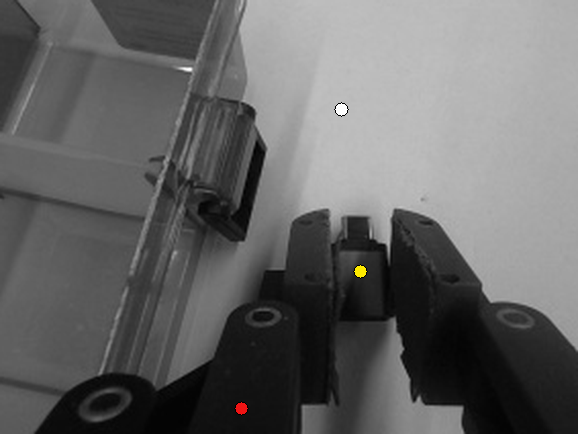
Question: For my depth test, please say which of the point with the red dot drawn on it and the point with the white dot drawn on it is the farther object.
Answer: the point with the white dot drawn on it

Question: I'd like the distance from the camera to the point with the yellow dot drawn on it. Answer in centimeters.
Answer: 9.4 cm

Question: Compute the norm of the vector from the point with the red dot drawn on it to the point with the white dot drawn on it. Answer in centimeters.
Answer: 10.0 cm

